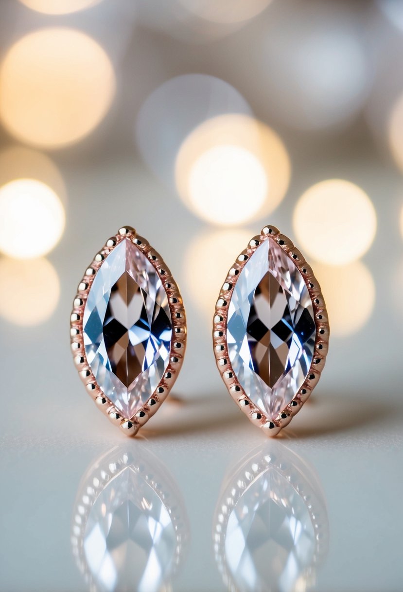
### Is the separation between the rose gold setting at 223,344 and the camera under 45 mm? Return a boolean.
false

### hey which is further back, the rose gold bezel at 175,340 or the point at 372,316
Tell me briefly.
Looks like the point at 372,316.

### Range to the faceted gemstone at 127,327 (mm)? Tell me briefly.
It's roughly 64 mm from the lens.

